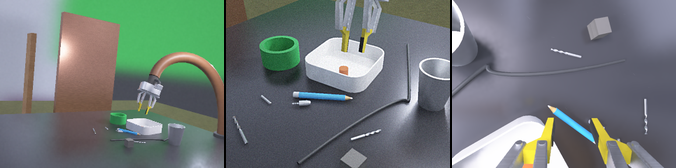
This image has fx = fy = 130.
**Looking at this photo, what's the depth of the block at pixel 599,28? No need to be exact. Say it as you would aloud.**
Twenty-four centimetres.

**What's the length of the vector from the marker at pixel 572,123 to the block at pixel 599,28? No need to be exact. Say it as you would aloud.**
Eighteen centimetres.

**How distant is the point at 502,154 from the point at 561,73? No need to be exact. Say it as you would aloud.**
Sixteen centimetres.

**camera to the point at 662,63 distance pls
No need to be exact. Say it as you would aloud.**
Thirty-three centimetres.

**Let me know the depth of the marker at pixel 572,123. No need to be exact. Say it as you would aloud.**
Twenty-four centimetres.

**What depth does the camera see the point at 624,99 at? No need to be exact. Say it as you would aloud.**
Twenty-nine centimetres.

